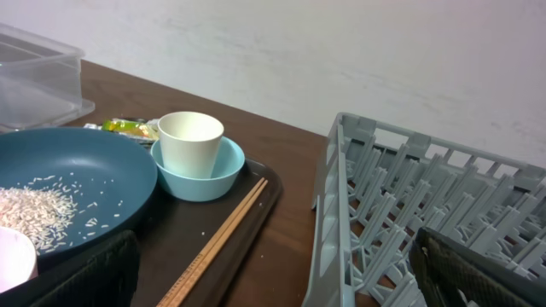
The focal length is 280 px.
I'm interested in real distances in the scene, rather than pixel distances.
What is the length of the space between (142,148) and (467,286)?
1.116 ft

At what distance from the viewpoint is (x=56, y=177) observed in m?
0.32

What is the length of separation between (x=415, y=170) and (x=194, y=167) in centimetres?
37.0

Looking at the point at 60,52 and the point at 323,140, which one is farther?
the point at 323,140

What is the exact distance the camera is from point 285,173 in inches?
17.93

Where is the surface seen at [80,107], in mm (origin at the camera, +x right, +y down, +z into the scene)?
(-327, -78, 473)

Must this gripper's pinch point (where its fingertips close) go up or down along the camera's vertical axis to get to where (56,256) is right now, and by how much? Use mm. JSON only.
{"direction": "down", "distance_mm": 44}

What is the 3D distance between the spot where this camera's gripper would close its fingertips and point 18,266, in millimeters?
156

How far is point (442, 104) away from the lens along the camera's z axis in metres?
0.53

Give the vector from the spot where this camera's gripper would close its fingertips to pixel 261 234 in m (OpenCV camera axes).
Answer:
(-0.010, 0.063, 0.233)

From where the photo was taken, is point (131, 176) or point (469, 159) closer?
point (131, 176)

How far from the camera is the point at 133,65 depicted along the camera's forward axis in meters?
0.68

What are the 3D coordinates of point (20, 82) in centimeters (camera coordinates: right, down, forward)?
(-33.1, -9.2, 36.2)

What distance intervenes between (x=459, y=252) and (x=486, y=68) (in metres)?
0.56

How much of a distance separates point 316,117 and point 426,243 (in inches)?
21.09

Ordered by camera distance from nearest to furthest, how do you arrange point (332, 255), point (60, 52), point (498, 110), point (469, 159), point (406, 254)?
point (332, 255)
point (406, 254)
point (60, 52)
point (469, 159)
point (498, 110)

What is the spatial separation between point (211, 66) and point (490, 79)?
0.55 m

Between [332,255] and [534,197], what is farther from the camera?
[534,197]

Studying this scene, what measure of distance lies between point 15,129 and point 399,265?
21.08 inches

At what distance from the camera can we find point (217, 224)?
32.3cm

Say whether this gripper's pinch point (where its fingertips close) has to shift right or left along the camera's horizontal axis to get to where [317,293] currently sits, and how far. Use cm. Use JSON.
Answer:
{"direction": "right", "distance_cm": 3.8}

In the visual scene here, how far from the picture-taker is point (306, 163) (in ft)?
1.64

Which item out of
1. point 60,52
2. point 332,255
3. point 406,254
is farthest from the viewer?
point 60,52

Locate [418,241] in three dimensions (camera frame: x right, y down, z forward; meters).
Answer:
(0.049, 0.030, 0.092)

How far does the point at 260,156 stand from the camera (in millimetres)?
485

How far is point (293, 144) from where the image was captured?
0.55 m

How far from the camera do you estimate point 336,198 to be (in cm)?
26.7
